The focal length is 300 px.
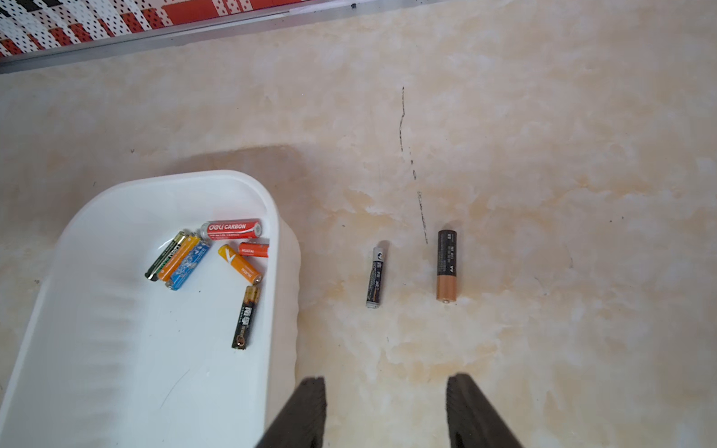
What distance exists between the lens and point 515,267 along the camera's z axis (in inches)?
8.53

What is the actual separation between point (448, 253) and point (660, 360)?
148 mm

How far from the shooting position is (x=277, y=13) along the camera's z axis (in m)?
0.397

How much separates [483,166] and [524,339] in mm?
130

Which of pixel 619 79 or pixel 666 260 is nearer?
pixel 666 260

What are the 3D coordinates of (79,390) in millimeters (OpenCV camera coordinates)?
(-194, 109, 226)

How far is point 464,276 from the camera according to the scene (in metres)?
0.223

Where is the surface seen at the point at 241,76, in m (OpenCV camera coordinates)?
(-0.126, -0.150, 0.343)

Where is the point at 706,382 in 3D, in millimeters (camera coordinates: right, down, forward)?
(216, 92, 170)

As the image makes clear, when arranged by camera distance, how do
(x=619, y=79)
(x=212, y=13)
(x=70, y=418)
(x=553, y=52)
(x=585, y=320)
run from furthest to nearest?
(x=212, y=13)
(x=553, y=52)
(x=619, y=79)
(x=70, y=418)
(x=585, y=320)

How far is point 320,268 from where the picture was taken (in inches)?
9.78

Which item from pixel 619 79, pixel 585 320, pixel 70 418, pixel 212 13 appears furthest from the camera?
pixel 212 13

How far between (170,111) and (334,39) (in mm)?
191

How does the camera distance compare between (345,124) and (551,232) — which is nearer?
(551,232)

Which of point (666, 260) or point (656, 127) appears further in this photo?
point (656, 127)

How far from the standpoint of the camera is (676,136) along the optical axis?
223mm

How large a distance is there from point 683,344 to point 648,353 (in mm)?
22

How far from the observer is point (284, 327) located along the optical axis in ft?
0.670

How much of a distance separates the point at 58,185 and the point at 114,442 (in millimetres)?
252

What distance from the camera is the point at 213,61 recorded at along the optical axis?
36.0 cm

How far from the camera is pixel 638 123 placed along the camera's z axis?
23.3 cm

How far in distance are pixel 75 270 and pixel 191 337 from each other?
0.090 metres

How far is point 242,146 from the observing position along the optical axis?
309mm
